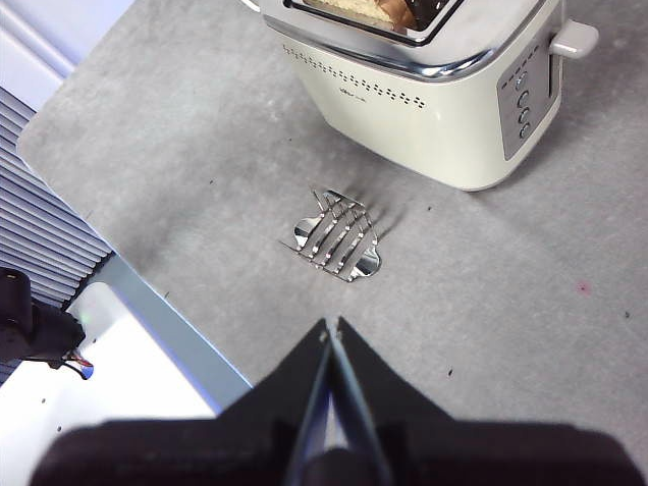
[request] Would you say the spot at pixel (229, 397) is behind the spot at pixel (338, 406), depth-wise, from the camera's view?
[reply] yes
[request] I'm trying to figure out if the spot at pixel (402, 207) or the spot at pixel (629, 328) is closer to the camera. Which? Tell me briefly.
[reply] Closer: the spot at pixel (629, 328)
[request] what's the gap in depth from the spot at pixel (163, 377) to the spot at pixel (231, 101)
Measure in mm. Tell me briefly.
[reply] Looks like 144 millimeters.
